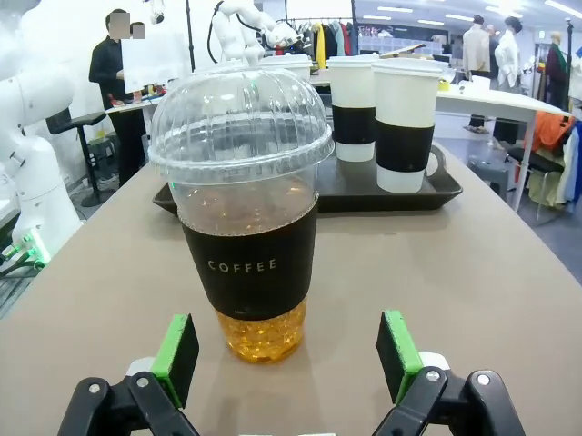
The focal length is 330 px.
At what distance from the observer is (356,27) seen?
154.02 inches

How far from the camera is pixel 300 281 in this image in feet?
0.598

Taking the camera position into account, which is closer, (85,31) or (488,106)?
(488,106)

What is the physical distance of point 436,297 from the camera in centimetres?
25.4

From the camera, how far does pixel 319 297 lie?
268mm

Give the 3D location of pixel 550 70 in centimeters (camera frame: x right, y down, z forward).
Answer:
(325.3, -196.3, 286.9)

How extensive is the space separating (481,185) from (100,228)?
0.550 metres

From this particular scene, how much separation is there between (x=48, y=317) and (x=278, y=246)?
0.258m

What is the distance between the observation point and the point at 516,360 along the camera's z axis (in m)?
0.186

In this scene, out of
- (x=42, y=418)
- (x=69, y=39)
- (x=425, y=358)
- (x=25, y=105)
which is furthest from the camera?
(x=69, y=39)

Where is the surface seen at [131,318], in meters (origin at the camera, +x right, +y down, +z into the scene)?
(-0.137, 0.079, 0.252)

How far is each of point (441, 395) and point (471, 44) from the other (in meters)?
5.254

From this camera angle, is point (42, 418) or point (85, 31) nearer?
point (42, 418)

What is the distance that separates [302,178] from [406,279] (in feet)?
0.586

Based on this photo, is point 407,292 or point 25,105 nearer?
point 407,292

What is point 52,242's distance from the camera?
21.32 inches

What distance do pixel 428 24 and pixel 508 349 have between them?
5.665 m

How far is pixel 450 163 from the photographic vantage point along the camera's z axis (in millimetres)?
521

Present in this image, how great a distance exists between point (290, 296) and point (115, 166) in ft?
11.472

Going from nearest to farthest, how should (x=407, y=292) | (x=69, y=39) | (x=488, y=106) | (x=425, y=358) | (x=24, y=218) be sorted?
1. (x=425, y=358)
2. (x=407, y=292)
3. (x=24, y=218)
4. (x=488, y=106)
5. (x=69, y=39)

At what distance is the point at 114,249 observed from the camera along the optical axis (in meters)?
0.348

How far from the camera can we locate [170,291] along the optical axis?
0.284 metres

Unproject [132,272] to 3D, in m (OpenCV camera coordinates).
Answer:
(-0.163, 0.048, 0.308)
